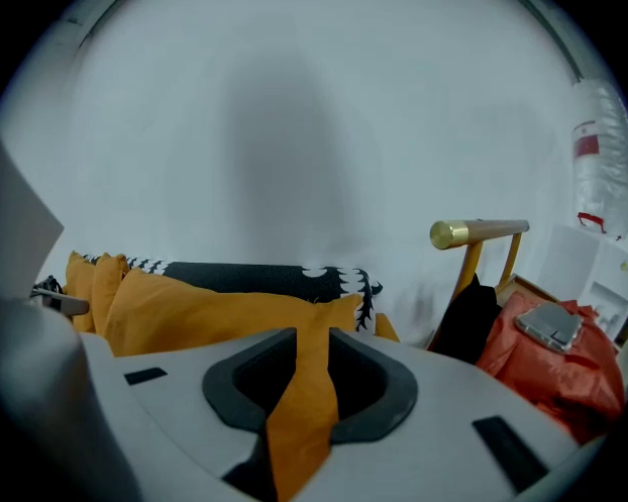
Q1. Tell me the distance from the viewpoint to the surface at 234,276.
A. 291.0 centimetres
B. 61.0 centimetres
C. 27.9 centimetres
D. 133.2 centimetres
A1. C.

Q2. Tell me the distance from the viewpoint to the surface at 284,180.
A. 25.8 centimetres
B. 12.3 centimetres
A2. A.

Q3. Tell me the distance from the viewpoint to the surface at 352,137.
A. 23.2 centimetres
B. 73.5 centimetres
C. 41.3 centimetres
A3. A.

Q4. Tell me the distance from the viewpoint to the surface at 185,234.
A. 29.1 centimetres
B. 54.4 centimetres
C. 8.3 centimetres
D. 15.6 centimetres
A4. A.

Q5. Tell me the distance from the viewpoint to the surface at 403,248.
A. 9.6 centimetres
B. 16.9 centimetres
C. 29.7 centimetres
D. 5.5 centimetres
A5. C.

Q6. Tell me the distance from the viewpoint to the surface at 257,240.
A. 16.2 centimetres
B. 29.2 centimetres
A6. B.

